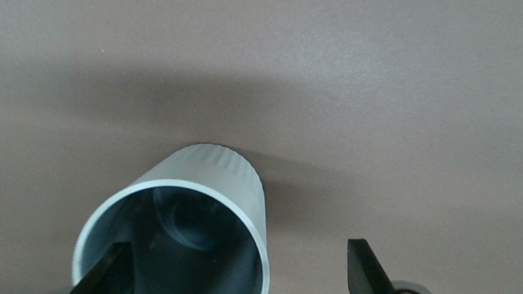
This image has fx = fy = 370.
Please estimate how far the cup located at column 182, row 240 lies ahead of the gripper tips along its pointing axis.
5.9 cm
How far sideways must you move the gripper to be aligned with the cup located at column 182, row 240?
3.9 cm to the left
